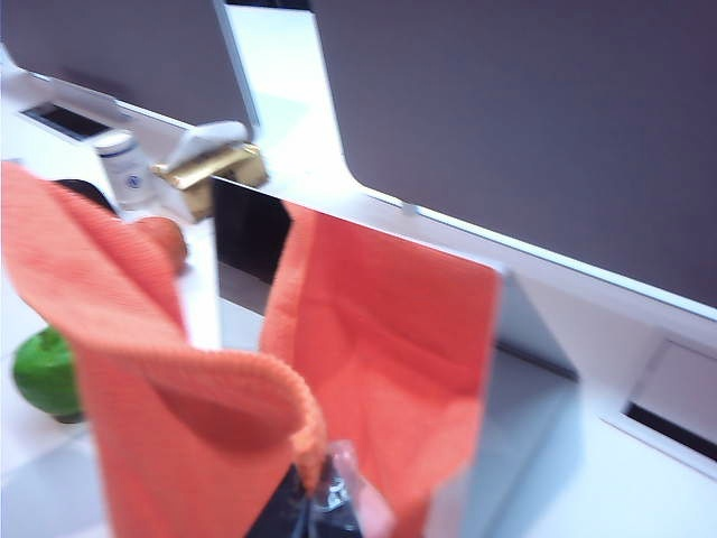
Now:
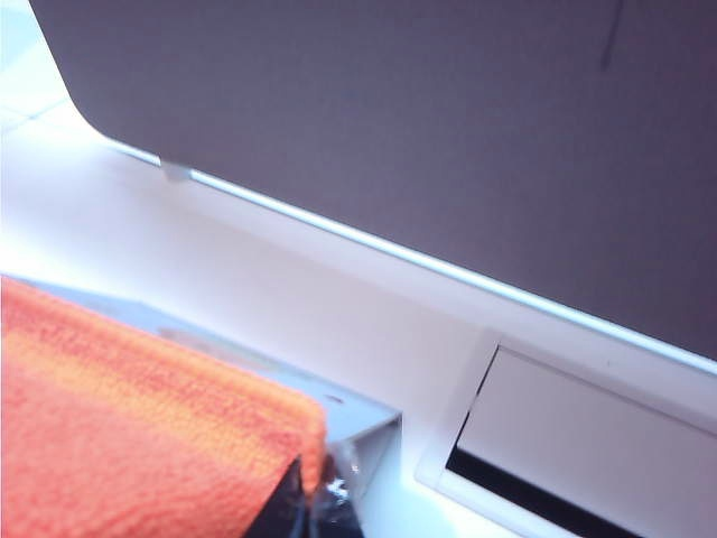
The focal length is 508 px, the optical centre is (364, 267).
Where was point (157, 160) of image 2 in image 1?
[397, 201]
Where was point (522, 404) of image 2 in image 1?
[686, 380]
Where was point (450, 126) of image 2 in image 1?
[631, 171]
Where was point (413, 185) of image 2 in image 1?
[599, 215]
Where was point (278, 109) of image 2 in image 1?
[498, 163]
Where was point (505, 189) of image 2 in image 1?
[674, 217]
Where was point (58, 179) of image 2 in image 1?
[330, 213]
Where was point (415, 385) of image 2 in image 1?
[596, 359]
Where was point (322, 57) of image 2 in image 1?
[536, 128]
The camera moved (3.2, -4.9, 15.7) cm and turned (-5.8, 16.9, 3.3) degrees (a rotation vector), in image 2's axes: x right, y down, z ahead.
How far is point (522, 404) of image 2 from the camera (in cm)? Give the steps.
Same point in image 1: (686, 380)
Lens distortion: small
Corrected for the turn = (686, 380) rotated by (5.8, -16.9, -3.3) degrees = (505, 304)
Parallax in y = 304 - 404 = -100 px
Pixels from centre = 304 - 267 = 37 px
Depth = (focal length × move down - pixels from centre × move ahead) / parallax = (508 × (-4.9) - 37 × 15.7) / (-100) = (-2489.2 - 580.9) / (-100) = -3070.1 / (-100) = 30.7 cm
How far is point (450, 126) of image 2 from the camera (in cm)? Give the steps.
Same point in image 1: (631, 171)
Lens distortion: small
Corrected for the turn = (631, 171) rotated by (5.8, -16.9, -3.3) degrees = (458, 119)
Parallax in x = 458 - 450 = 8 px, too small to triangulate
Depth by eye ≈ 28.7 cm
